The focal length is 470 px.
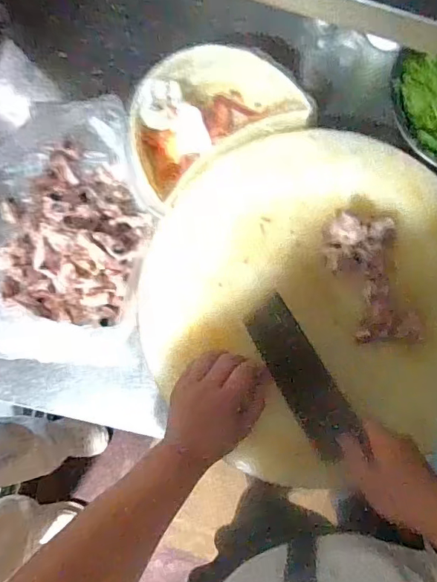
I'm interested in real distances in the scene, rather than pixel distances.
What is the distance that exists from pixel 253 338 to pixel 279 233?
0.142m

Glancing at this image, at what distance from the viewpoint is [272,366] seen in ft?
1.951

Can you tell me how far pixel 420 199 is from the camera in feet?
2.015

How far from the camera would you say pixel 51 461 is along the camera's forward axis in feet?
4.200

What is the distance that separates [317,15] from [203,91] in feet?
0.637

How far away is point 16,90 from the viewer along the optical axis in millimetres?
758

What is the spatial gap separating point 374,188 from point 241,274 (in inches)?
8.38

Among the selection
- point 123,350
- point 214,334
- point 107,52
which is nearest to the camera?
point 214,334

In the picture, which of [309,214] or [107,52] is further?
[107,52]

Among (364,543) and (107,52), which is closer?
(364,543)

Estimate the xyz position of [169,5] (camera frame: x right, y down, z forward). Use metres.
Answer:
(-0.055, -0.390, 0.720)

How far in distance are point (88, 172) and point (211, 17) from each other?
0.286 m

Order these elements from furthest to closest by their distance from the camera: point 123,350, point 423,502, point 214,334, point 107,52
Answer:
point 107,52 > point 123,350 > point 214,334 > point 423,502

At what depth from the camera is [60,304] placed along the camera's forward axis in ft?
2.190

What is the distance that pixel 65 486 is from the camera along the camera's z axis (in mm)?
1310

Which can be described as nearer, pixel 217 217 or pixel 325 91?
pixel 217 217

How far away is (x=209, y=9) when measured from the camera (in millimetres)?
720

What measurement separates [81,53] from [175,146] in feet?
0.654

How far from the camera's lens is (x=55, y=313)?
0.675 meters

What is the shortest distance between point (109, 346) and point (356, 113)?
529 millimetres

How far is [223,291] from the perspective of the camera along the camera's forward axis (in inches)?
24.16

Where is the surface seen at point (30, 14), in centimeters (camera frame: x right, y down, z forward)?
(-23.3, -35.8, 71.8)

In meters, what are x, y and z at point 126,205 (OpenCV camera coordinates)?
(-0.117, -0.113, 0.702)
